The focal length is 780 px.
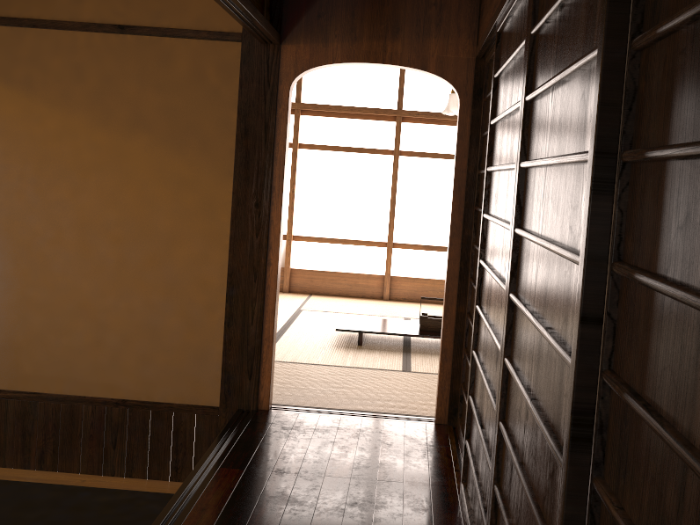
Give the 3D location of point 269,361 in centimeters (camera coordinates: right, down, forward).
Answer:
(-44, 54, 436)

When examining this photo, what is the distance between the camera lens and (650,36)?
120 centimetres

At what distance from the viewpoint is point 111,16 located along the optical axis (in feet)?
13.8

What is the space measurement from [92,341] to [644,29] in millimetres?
3769

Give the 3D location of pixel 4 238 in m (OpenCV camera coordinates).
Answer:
(-1.90, -0.13, 4.39)

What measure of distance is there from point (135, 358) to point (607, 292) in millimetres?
3500

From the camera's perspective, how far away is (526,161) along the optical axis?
2132 mm

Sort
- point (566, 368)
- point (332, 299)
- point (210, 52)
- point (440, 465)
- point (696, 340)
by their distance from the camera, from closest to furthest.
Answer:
point (696, 340) → point (566, 368) → point (440, 465) → point (210, 52) → point (332, 299)

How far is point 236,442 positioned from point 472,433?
4.06 ft

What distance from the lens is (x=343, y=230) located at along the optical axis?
12.6 meters

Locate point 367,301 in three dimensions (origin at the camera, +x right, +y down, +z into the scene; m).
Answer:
(0.19, 0.41, 8.37)

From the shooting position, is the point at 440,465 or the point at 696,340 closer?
the point at 696,340

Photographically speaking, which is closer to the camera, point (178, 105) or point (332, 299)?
point (178, 105)

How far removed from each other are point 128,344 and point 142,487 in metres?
0.78

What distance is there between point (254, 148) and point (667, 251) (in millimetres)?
3326

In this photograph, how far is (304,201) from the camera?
41.2 ft

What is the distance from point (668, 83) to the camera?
1.14 meters

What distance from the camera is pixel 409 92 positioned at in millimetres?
12484

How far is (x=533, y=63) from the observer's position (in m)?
2.21

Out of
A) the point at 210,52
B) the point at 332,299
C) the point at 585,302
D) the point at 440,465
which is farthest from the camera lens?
the point at 332,299

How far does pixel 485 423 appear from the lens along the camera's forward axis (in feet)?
9.17

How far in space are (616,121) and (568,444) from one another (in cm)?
58

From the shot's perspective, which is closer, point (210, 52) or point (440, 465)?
point (440, 465)
